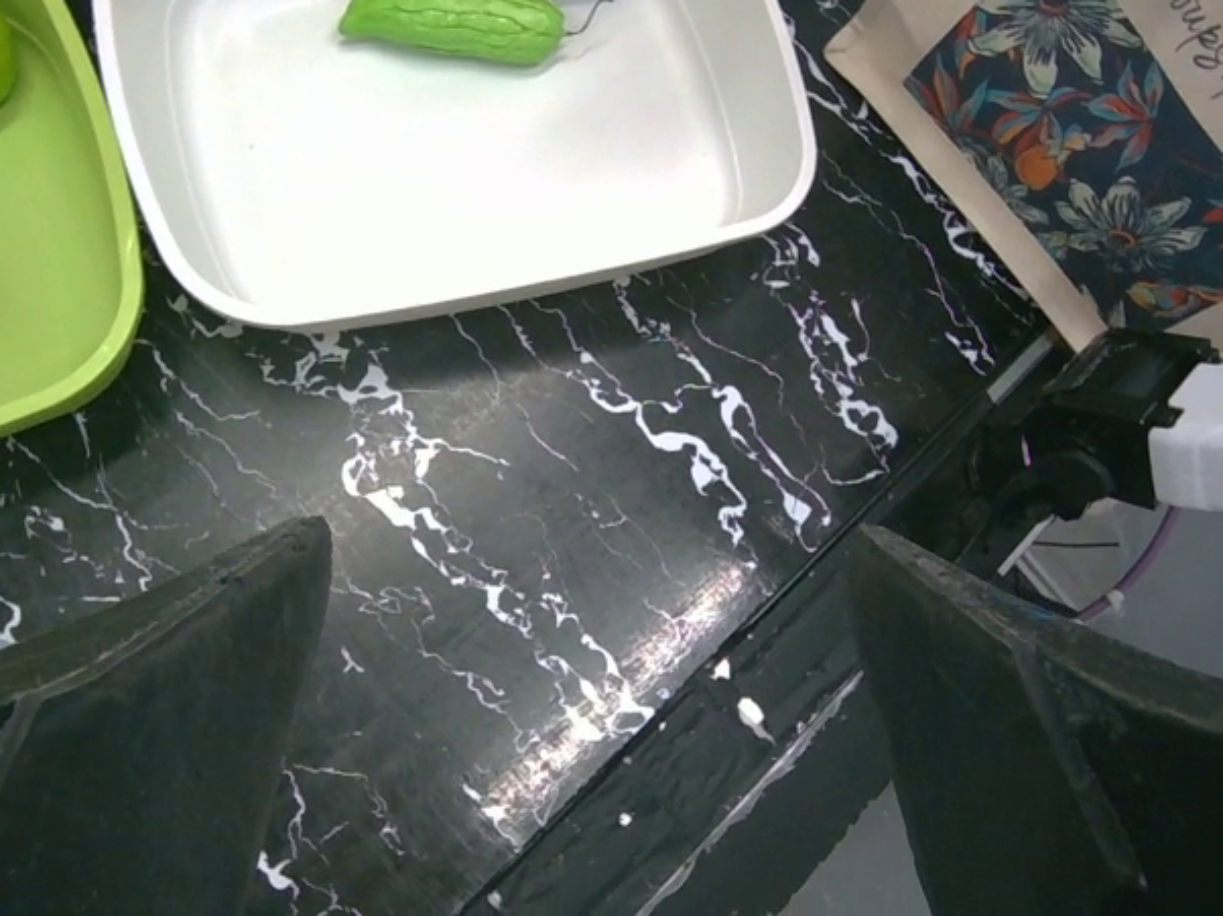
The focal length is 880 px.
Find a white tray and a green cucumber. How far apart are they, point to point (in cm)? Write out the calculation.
White tray: pixel (768, 124), depth ≈ 52.1 cm
Green cucumber: pixel (456, 17), depth ≈ 51.1 cm
Gap in the image plane ≈ 19.4 cm
Depth gap = 52.1 - 51.1 = 1.0 cm
Straight-line distance = √(gap in the image plane² + depth gap²) = √(19.4² + 1.0²) = 19.4 cm
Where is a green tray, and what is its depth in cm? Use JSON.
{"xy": [98, 287], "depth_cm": 46.4}
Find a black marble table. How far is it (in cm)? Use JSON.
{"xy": [565, 449], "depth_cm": 50.7}
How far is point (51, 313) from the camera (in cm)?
45.7
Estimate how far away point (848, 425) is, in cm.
55.0
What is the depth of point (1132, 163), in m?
0.494
